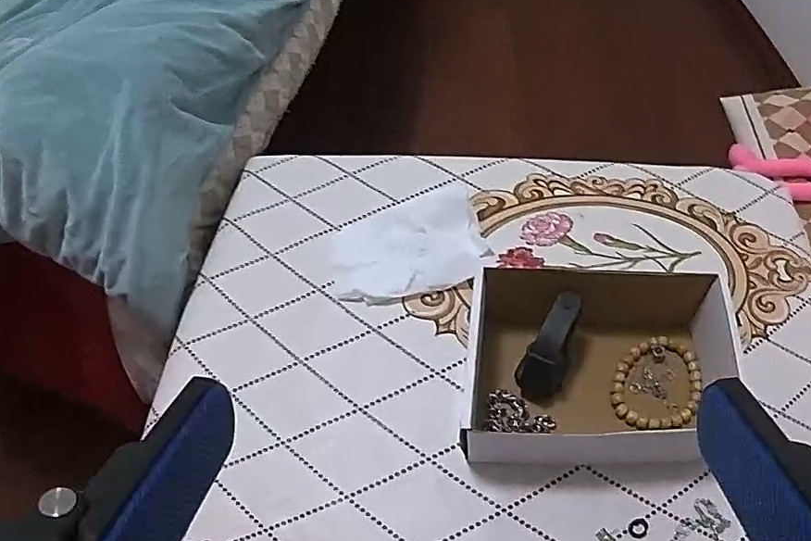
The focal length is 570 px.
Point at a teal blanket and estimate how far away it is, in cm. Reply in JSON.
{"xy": [49, 90], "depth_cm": 40.2}
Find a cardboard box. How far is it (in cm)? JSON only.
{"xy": [625, 308], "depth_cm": 40.7}
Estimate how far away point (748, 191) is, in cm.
52.1
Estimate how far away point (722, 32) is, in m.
1.574
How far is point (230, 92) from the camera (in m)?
0.562
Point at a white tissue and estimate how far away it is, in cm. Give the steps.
Pixel: (424, 245)
Opposite edges: (334, 279), (477, 225)
Size in the image = √((477 - 334)² + (279 - 225)²) = 153 px
Real size ≈ 13.0 cm
Distance = focal length · real size / size in the image = 570 · 13.0 / 153 = 48.4 cm
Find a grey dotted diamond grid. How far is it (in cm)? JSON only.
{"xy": [594, 487], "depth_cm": 34.6}
